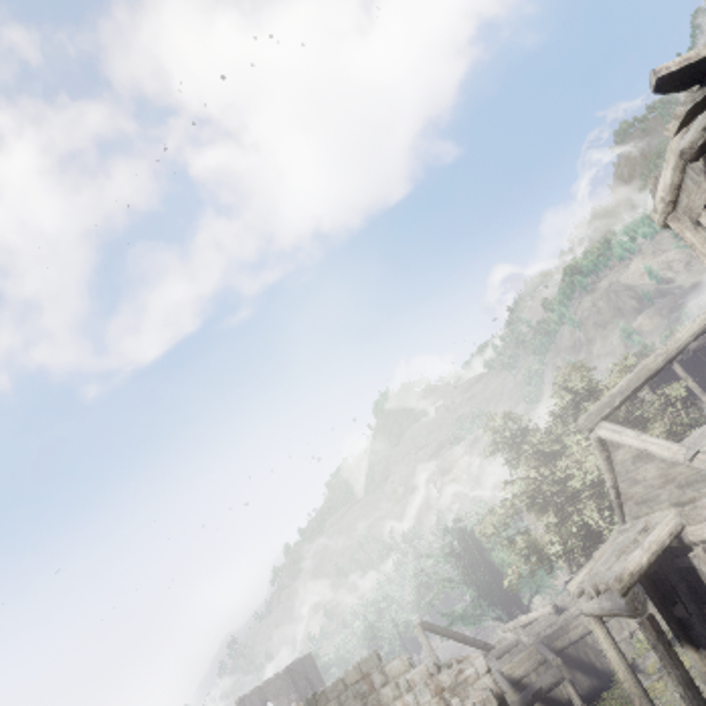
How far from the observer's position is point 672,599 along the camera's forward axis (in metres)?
19.8

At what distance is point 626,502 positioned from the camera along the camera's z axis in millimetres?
19182

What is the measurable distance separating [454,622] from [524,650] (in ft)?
61.0

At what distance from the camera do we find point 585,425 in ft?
56.8

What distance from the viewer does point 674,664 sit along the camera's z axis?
51.4 feet

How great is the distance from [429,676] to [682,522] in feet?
27.1

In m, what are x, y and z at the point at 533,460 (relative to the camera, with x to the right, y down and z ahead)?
(7.62, 4.15, 28.93)

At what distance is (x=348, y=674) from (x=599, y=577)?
24.4ft

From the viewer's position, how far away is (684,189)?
9183mm

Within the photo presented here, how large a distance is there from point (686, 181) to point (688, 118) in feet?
7.44

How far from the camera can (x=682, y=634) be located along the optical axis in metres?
20.0

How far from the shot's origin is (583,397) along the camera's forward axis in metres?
31.3

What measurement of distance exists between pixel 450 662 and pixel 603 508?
11.0 m

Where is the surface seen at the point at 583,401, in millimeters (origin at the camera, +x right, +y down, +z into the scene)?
(10446, 1808, 30499)

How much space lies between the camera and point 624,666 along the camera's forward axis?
65.2 feet

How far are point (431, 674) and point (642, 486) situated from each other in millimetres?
7923

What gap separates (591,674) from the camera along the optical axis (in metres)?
32.3

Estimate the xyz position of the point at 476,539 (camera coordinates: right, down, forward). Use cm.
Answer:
(888, 1270, 5027)
